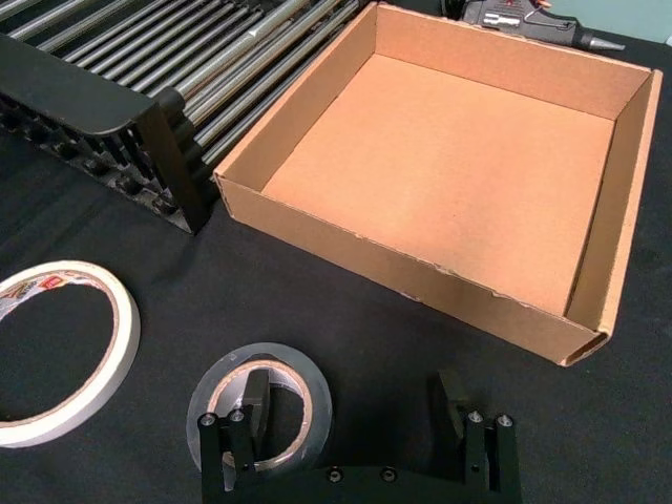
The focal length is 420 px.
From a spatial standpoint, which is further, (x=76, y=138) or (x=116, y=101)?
(x=76, y=138)

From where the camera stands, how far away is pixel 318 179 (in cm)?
26.6

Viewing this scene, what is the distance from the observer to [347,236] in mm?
203

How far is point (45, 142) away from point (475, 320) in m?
0.308

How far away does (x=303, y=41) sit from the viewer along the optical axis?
0.879 ft

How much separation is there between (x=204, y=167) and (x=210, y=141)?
0.015 meters

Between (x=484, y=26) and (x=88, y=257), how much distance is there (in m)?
0.330

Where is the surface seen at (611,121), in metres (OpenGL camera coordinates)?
(0.191, 0.096, -0.287)

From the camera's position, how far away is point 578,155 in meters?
0.270

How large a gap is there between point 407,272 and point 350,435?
7.9 cm

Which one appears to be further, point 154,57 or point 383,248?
point 154,57

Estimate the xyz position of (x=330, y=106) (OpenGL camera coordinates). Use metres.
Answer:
(-0.006, 0.112, -0.305)

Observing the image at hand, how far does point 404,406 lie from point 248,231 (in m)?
0.132

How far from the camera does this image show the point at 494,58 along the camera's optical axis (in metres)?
0.296

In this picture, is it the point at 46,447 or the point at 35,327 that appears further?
the point at 35,327

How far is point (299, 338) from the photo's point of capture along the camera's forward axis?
208 millimetres

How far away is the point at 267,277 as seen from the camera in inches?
9.00

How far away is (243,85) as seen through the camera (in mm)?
244

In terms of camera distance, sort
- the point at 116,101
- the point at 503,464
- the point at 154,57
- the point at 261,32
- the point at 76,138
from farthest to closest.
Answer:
the point at 154,57, the point at 76,138, the point at 261,32, the point at 116,101, the point at 503,464

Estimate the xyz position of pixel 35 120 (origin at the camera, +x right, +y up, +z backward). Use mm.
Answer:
(-205, 93, -277)

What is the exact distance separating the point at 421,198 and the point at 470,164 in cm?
4.5

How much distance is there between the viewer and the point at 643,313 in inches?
8.26

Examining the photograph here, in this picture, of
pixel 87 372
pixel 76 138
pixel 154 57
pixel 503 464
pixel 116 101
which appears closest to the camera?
pixel 503 464
